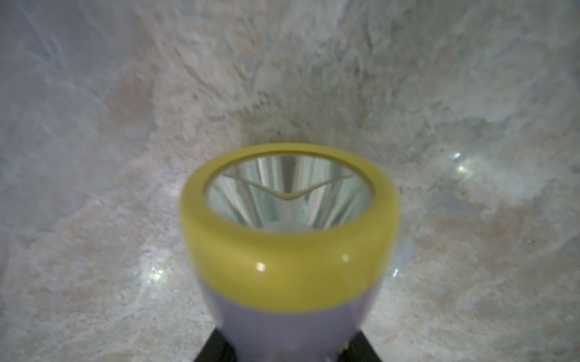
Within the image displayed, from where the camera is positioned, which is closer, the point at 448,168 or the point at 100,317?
the point at 448,168

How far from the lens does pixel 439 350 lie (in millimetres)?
118

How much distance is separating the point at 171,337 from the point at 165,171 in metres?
0.090

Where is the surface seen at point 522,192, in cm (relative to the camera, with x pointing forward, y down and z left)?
(7.8, 0.3, -9.1)

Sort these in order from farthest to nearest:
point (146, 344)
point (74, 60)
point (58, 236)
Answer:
point (146, 344) > point (58, 236) > point (74, 60)

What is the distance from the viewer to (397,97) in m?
0.063

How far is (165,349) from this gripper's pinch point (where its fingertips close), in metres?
0.077

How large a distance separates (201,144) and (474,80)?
87 millimetres

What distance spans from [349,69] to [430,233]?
70mm

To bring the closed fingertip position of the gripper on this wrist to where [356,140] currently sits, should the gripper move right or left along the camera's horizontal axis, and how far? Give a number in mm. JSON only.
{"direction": "right", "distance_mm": 24}

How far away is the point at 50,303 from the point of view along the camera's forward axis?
0.096 metres

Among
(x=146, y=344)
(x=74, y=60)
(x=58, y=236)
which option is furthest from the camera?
(x=146, y=344)

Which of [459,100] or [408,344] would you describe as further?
[408,344]

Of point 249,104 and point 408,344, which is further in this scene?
point 408,344

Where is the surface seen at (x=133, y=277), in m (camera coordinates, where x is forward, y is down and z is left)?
(0.091, 0.039, 0.068)

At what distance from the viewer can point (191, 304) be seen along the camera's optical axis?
98 millimetres

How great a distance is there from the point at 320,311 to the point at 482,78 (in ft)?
0.261

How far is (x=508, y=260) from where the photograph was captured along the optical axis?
0.300ft

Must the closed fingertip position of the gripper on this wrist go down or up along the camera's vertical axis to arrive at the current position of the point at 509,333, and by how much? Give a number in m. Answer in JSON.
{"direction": "down", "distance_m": 0.027}

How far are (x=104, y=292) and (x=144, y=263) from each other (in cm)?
2.8

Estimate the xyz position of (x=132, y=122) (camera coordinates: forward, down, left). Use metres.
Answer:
(0.064, -0.019, 0.049)

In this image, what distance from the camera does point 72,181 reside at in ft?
0.236

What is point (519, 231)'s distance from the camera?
8.5cm

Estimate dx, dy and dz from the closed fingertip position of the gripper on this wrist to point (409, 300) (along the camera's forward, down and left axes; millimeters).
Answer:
(5, 3, -61)

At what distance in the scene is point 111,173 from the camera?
7.1 centimetres

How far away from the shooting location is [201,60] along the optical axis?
5.8cm

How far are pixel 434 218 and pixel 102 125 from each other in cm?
12.3
